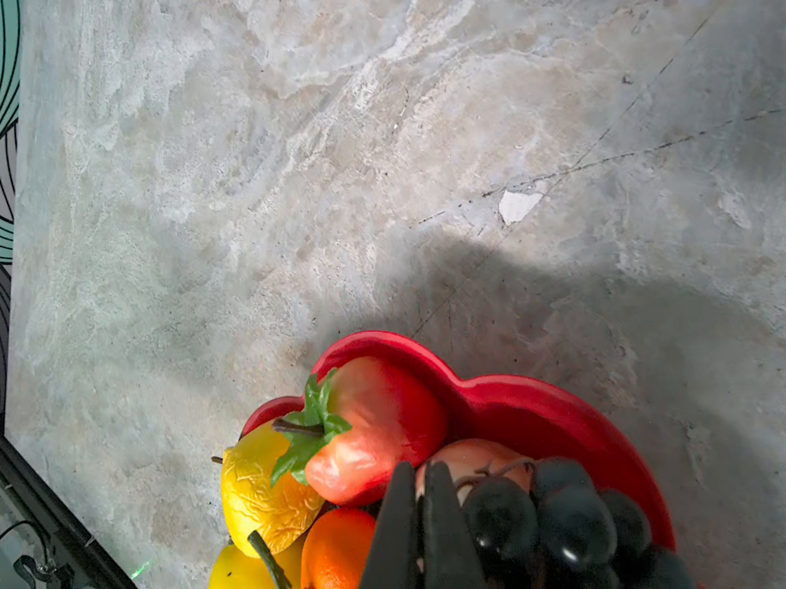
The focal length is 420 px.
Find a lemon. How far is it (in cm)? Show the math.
Location: (276, 510)
Edge pixels: (234, 447), (291, 543)
Span in pixels = sqrt((291 - 234)^2 + (543 - 447)^2) = 112 px
True span: about 4.8 cm
Distance from the camera = focal length * true span / span in pixels = 420 * 4.8 / 112 = 18.0 cm
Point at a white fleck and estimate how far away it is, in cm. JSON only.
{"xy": [519, 203], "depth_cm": 20.2}
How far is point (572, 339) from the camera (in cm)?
19.3
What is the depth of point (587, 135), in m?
0.19
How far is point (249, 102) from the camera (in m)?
0.29
